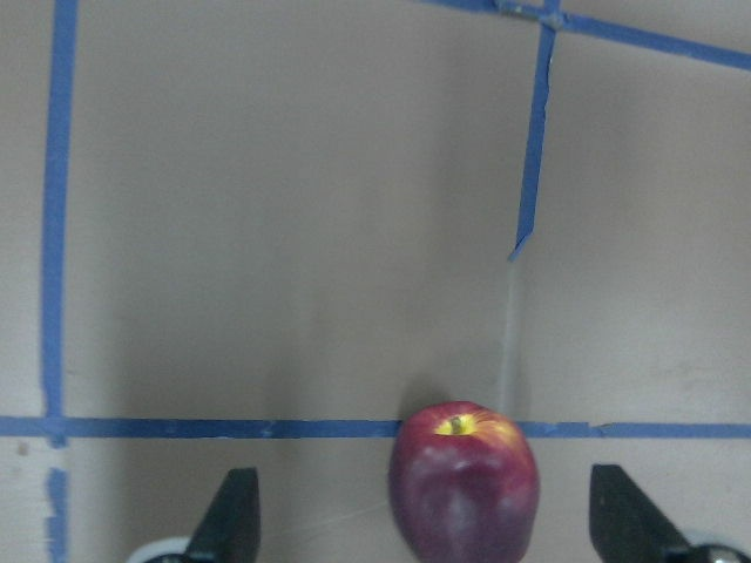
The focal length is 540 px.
To line up with the maroon apple seen at (462, 472), the gripper must shift right.
To be level with the maroon apple seen at (462, 472), the gripper must still advance 8.9 centimetres.
